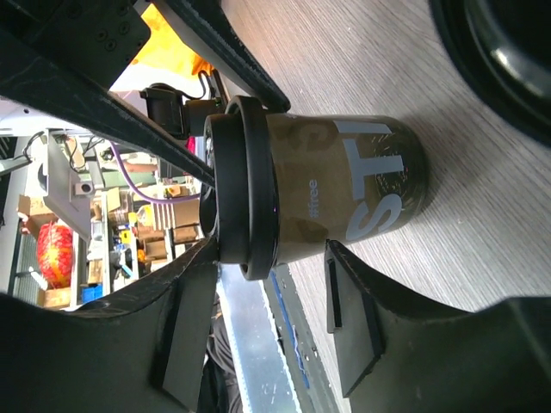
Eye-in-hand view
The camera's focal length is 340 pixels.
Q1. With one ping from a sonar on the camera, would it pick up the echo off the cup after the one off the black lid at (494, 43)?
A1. yes

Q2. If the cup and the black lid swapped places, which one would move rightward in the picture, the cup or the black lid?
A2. the cup

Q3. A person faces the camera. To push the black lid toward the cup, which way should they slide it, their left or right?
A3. right

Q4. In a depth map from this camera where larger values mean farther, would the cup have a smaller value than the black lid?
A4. no

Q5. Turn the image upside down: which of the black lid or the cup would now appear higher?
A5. the cup

